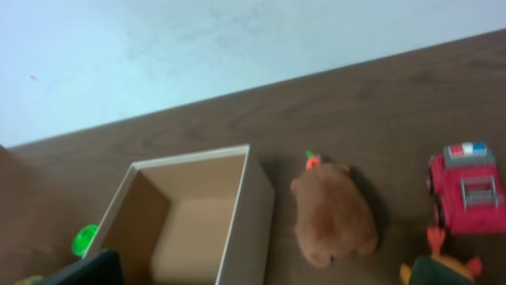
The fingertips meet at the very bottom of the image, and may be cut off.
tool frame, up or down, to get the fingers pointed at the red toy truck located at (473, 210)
down
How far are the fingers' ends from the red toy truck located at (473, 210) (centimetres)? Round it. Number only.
25
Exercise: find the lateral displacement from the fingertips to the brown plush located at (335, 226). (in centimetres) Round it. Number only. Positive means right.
7
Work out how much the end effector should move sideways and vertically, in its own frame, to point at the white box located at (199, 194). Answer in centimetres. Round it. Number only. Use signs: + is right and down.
(-10, 16)
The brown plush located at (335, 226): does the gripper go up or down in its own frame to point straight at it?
down
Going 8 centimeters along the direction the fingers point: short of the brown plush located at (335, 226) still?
yes
